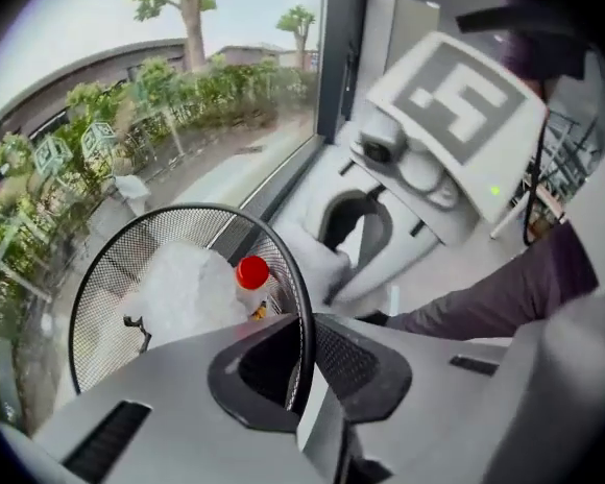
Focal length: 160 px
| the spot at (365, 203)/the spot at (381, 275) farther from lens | the spot at (365, 203) |
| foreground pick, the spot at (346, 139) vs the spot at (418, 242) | the spot at (418, 242) |
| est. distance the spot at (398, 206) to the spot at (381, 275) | 46 millimetres |
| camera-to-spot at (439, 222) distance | 74 millimetres |
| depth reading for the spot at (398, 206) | 89 millimetres |
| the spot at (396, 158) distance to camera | 75 millimetres |
